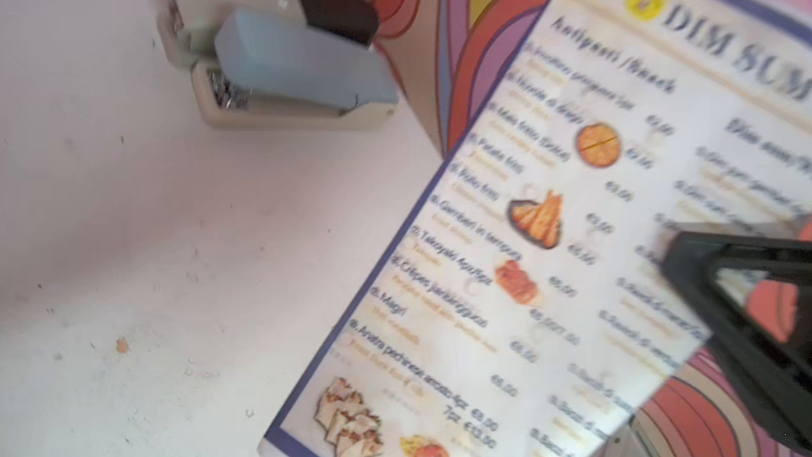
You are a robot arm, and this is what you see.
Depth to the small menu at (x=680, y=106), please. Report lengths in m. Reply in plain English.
About 0.150 m from the camera.
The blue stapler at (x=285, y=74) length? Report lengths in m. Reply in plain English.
Best guess, 0.140 m.
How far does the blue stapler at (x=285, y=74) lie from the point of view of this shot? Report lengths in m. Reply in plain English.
Roughly 0.278 m from the viewpoint.
